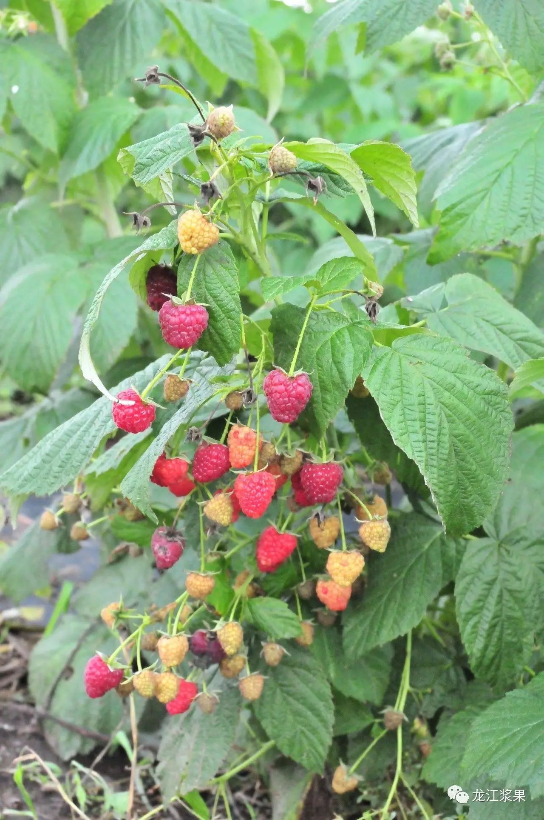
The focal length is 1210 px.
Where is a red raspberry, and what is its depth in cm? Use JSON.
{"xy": [287, 394], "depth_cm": 52.3}
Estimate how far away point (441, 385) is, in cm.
55.0
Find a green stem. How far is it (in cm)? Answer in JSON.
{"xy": [301, 335], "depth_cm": 53.5}
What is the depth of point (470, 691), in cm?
69.1
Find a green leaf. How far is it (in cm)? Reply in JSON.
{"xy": [446, 422], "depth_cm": 54.4}
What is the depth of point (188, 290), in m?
0.516
